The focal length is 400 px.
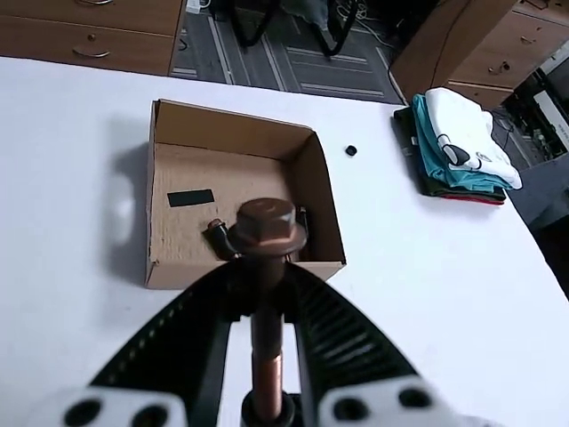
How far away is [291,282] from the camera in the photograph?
0.406 feet

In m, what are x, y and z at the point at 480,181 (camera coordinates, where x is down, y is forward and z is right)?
(-0.050, 0.632, 0.305)

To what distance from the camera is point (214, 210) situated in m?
0.467

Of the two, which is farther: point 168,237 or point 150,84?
point 150,84

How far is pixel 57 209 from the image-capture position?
1.321 feet

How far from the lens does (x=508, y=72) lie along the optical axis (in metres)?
2.433

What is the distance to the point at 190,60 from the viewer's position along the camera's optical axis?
207.7cm

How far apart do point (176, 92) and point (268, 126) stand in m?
0.155

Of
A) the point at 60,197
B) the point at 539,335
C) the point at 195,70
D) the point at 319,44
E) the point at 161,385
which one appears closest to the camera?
the point at 161,385

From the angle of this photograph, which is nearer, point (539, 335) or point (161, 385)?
point (161, 385)

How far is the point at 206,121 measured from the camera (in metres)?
0.467

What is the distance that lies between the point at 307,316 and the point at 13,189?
0.403 metres

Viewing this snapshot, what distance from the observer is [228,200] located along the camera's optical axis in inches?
18.99

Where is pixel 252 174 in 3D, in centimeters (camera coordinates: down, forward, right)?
(-4.9, 51.8, -4.2)

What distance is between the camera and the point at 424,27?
263.1cm

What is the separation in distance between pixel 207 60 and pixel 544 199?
1.699 metres

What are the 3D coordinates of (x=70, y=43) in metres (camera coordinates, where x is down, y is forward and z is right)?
(-0.608, 1.445, -0.772)

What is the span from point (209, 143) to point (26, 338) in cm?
28.0

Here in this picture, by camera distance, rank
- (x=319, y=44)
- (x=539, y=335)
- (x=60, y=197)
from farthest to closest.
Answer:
(x=319, y=44)
(x=539, y=335)
(x=60, y=197)

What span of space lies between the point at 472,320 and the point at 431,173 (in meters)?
0.226

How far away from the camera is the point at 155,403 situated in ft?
0.244

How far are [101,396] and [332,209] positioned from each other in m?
0.395
